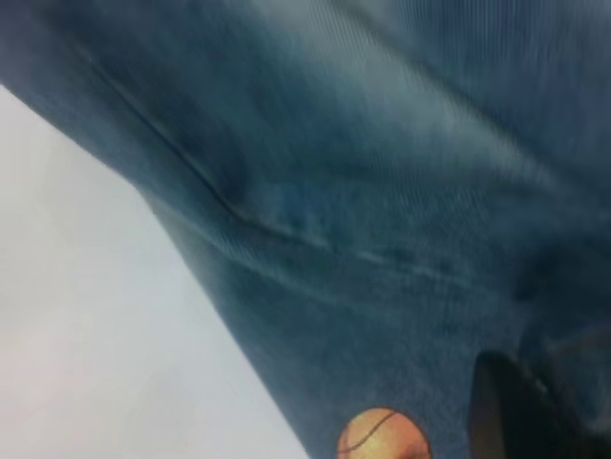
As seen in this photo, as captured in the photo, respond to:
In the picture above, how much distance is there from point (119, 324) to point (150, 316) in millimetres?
15

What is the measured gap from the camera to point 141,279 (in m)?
0.23

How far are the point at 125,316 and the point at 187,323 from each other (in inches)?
1.12

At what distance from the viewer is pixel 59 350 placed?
0.793 ft

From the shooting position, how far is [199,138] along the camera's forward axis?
0.21 meters

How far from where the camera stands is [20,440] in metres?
0.25

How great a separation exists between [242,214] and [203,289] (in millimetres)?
33

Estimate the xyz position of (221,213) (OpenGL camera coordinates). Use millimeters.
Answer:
(-28, 7, -205)

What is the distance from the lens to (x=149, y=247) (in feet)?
0.74

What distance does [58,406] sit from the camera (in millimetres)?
241

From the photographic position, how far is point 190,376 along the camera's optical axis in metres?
0.22

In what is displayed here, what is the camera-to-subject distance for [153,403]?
0.23m

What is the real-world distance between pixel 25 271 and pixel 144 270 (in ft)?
0.20

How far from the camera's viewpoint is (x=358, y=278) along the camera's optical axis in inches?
7.75

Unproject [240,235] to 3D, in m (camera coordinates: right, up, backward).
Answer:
(-0.021, 0.000, -0.204)

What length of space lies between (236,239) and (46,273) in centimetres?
9.5

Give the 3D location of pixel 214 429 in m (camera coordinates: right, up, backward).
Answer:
(-0.032, -0.073, -0.217)

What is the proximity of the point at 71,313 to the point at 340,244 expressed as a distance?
119 millimetres
